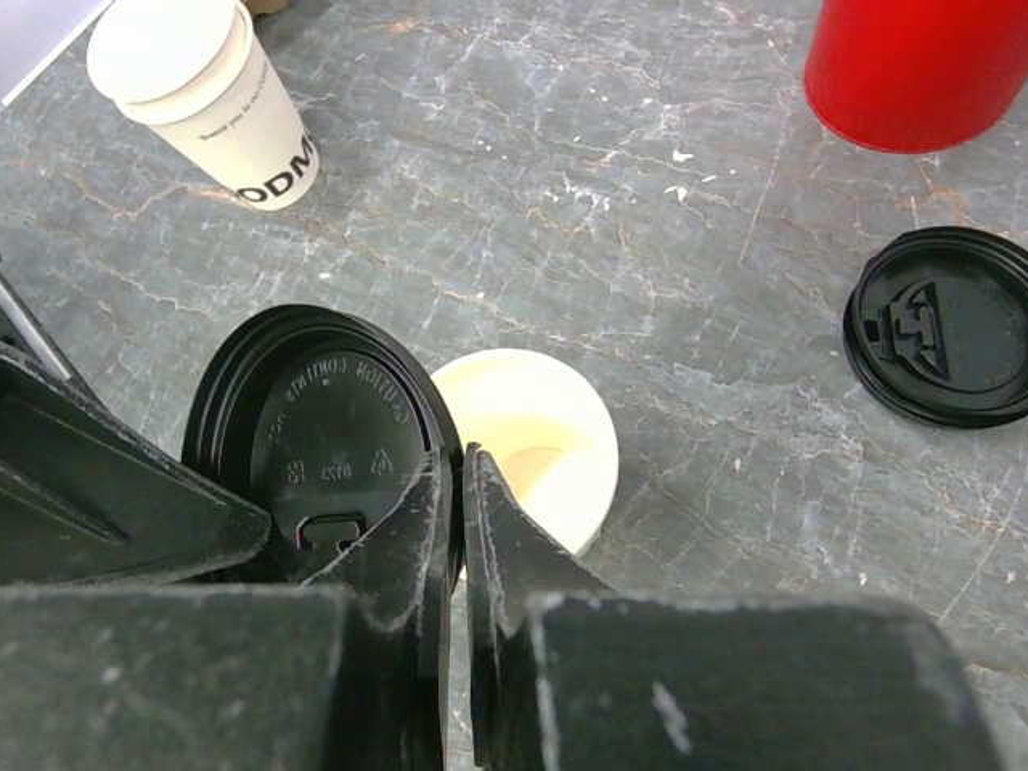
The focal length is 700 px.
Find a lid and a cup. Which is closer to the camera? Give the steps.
Lid: pixel (959, 314), depth ~ 31.8 cm
Cup: pixel (529, 410), depth ~ 27.6 cm
Compare the depths: 27.6 < 31.8
Closer to the camera: cup
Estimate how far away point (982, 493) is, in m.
0.31
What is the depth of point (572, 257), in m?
0.40
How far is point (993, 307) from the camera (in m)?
0.32
